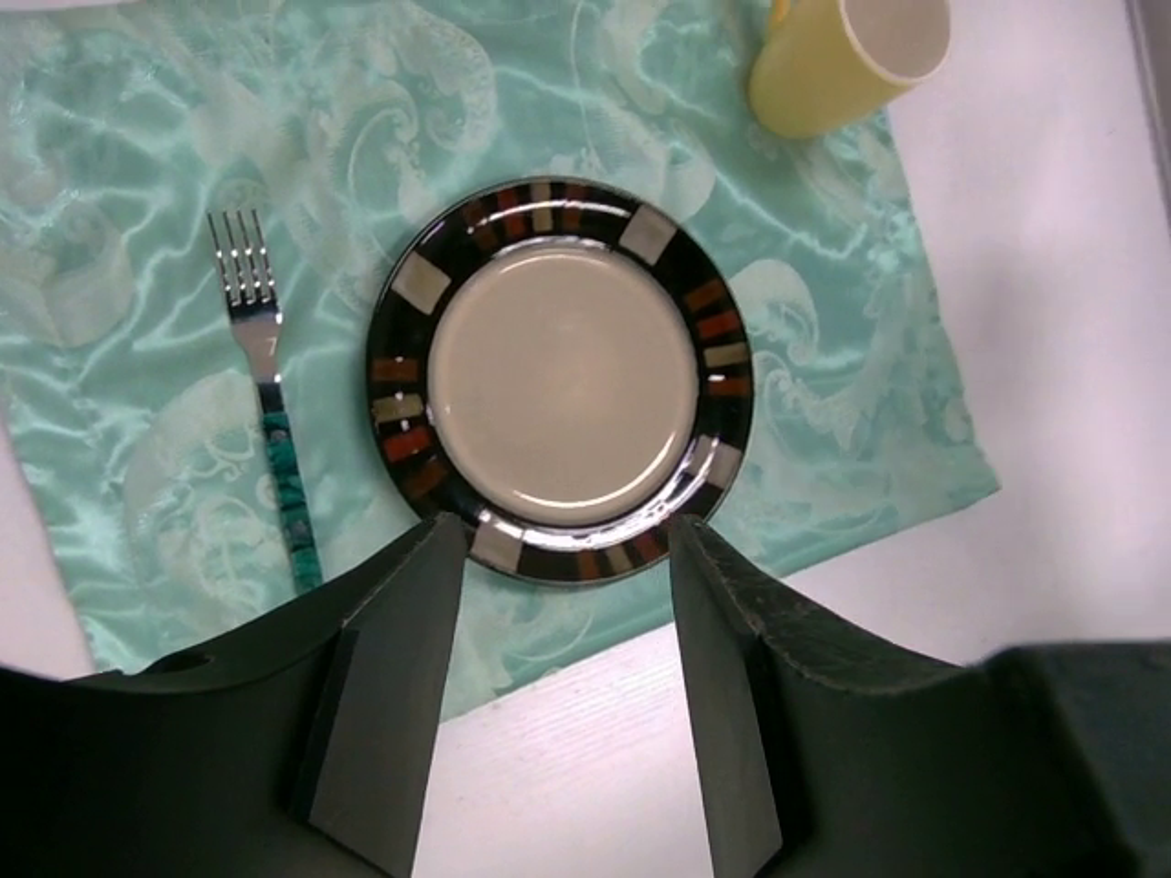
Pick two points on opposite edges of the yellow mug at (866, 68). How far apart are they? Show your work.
Physical size ≈ 10.4 cm
Edges: (754, 68), (937, 68)
Size in the image = 937 - 754 = 183 px
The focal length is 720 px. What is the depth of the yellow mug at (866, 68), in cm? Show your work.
Depth = focal length × physical size / size in the image = 720 × 10.4 / 183 = 40.9 cm
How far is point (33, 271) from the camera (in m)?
0.321
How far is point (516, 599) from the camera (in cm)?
39.7
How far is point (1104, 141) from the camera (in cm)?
58.5
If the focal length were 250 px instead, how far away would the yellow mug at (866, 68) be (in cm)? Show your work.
Depth = focal length × physical size / size in the image = 250 × 10.4 / 183 = 14.2 cm
